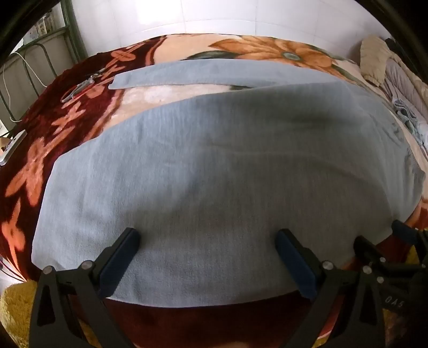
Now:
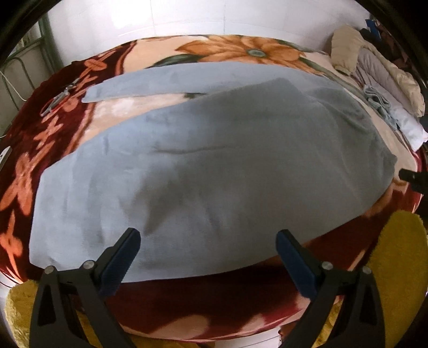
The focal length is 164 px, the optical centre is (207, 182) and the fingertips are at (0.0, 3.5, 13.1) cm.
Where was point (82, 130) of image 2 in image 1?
[108, 116]
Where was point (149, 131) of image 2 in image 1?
[195, 118]
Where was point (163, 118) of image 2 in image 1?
[214, 106]
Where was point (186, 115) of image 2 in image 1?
[242, 105]
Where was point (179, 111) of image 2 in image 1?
[232, 100]
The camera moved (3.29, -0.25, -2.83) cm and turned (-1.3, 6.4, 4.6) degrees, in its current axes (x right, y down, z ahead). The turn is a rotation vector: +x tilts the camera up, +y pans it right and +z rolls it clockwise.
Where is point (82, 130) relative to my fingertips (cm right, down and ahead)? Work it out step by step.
Match in image 1: (108, 116)
Lens distortion: too large to triangulate
Depth: about 19.0 cm
Right of the camera: about -19.2 cm
Down from the camera: about -8.0 cm
From the fingertips = (right, down, depth) - fingertips = (-19.2, -8.0, 19.0) - (0.0, 3.5, 13.1) = (-19.2, -11.5, 5.9) cm
Would the fingertips close on that exact spot? no
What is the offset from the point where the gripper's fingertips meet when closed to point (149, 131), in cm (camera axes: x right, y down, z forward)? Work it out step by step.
Match in image 1: (195, 118)
Lens distortion: too large to triangulate
Depth: about 16.1 cm
Right of the camera: about -6.2 cm
Down from the camera: about -5.5 cm
From the fingertips = (right, down, depth) - fingertips = (-6.2, -5.5, 16.1) - (0.0, 3.5, 13.1) = (-6.2, -9.0, 3.0) cm
Would the fingertips close on that exact spot? no
